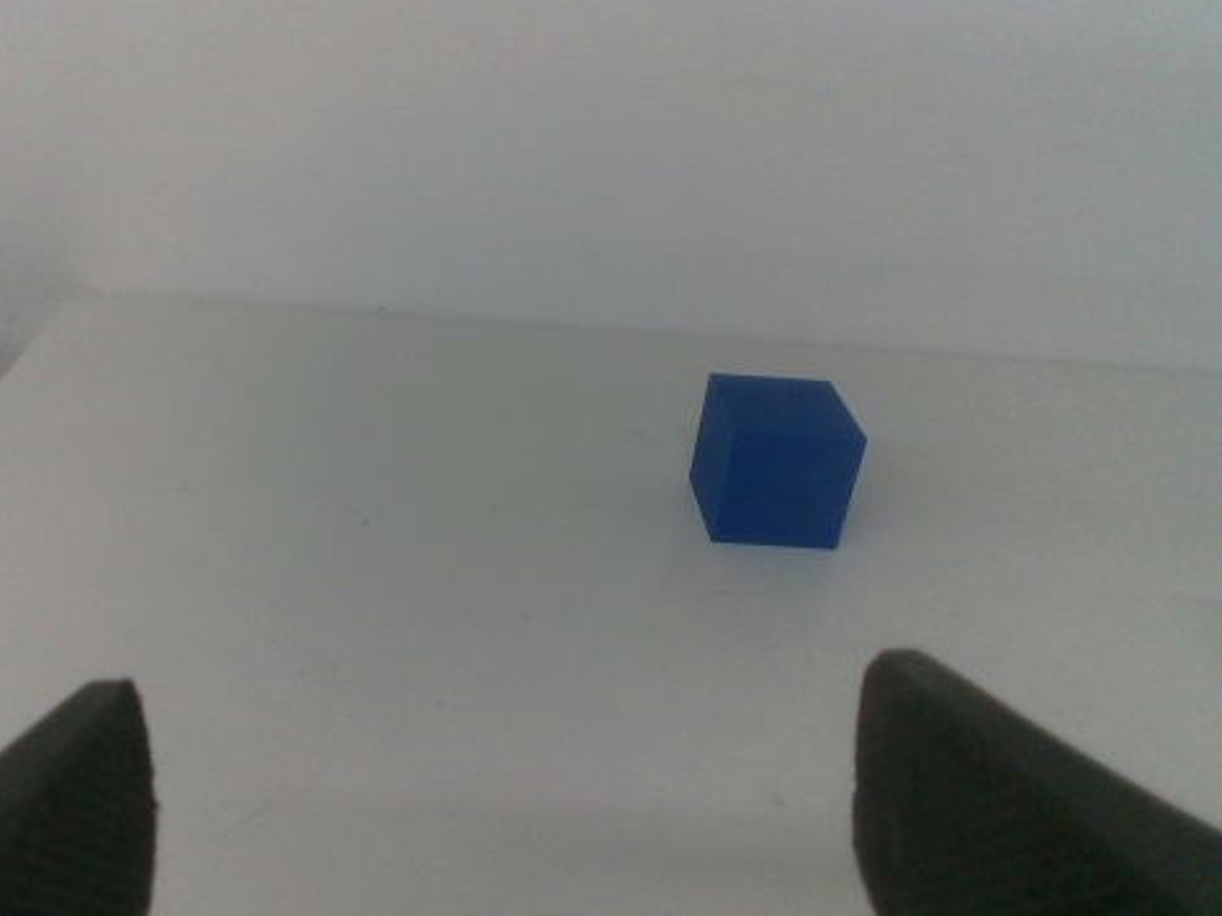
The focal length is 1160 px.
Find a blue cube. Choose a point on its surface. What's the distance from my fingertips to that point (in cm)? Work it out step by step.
Where the fingertips would meet: at (525, 738), depth ≈ 11.9 cm
Blue cube: at (780, 438), depth ≈ 43.7 cm
Forward = object depth - fingertip depth = 43.7 - 11.9 = 31.8 cm
Right of the fingertips ≈ 10.6 cm
Down from the fingertips ≈ -3.6 cm
Distance = √(forward² + right² + down²) = √(31.8² + 10.6² + (-3.6)²) = 33.7 cm
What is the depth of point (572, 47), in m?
0.581
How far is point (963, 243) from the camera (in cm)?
62.6
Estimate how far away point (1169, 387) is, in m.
0.626
